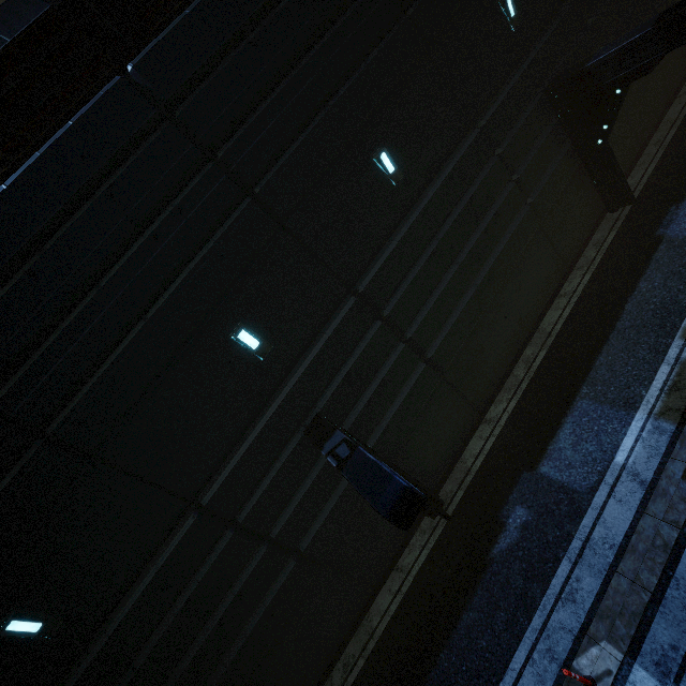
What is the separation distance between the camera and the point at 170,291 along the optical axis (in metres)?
6.68

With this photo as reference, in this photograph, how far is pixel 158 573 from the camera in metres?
7.10

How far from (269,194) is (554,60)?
10082 mm

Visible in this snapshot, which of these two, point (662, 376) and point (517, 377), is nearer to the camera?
point (662, 376)

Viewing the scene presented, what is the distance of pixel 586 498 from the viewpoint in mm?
7523

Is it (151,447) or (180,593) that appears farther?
(180,593)

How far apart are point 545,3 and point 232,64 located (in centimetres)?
1008

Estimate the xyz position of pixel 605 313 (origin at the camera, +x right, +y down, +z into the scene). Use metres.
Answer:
(7.59, -0.85, 9.94)

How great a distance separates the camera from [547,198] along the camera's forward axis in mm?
10836

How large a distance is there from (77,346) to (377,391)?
640cm

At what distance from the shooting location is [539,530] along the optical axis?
781 centimetres

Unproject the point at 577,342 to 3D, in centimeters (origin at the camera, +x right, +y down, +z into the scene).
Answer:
(684, -2, 1002)

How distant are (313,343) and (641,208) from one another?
466 inches

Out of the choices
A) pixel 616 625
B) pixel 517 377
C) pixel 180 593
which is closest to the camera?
pixel 616 625

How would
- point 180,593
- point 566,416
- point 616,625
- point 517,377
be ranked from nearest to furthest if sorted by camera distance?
point 616,625, point 180,593, point 566,416, point 517,377

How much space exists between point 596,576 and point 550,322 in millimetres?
7121

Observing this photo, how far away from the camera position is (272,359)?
7.87 metres

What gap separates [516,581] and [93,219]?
11.1 meters

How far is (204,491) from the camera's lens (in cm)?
764

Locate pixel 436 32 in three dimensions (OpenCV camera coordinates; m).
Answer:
(2.35, -7.77, 8.59)

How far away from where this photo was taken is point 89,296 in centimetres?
616

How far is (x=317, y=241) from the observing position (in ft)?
26.3
